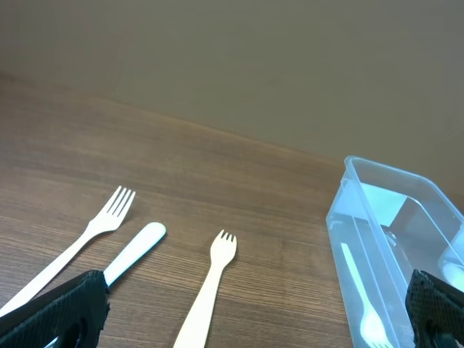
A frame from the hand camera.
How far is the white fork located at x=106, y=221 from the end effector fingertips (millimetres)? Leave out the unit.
283
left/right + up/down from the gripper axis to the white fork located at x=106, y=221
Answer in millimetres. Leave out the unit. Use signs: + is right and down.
[-159, 117]
